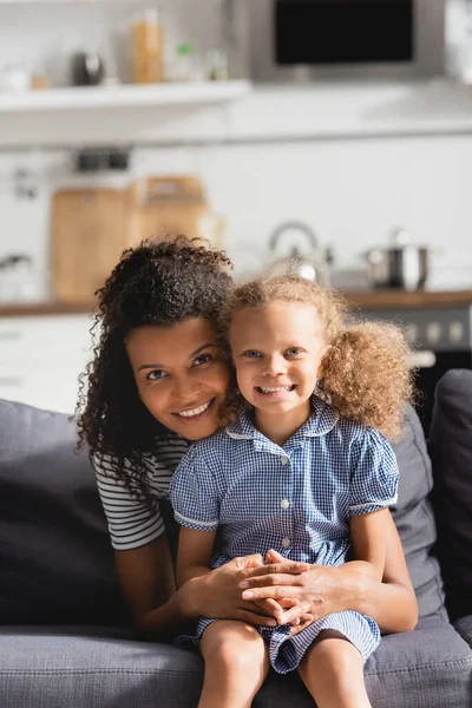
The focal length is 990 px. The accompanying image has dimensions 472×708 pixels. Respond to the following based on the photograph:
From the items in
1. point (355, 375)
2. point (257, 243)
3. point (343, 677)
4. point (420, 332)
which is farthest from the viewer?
point (257, 243)

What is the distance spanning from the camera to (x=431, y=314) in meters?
3.89

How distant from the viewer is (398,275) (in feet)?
13.3

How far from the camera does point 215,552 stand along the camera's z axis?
1.66 meters

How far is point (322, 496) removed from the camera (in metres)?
1.57

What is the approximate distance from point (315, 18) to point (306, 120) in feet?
1.49

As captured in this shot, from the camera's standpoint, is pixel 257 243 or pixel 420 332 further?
pixel 257 243

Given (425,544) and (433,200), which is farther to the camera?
(433,200)

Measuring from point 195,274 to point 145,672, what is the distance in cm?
65

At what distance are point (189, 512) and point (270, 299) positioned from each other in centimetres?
37

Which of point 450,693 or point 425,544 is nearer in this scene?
point 450,693

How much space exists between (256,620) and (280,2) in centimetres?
357

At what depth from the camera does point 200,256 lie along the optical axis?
173 cm

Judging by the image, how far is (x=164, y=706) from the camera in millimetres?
1458

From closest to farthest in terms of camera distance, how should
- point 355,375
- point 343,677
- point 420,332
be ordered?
1. point 343,677
2. point 355,375
3. point 420,332

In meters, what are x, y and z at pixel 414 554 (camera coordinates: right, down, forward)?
(0.34, 0.38, 1.87)

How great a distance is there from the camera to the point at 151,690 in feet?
4.81

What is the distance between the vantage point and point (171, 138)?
4.56 m

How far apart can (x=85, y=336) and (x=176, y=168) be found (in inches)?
41.9

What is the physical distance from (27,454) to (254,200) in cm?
289

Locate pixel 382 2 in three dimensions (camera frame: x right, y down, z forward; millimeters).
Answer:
(661, -1579, 4453)

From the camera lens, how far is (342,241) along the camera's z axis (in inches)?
181

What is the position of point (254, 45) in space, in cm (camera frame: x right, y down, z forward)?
(8, -140, 449)
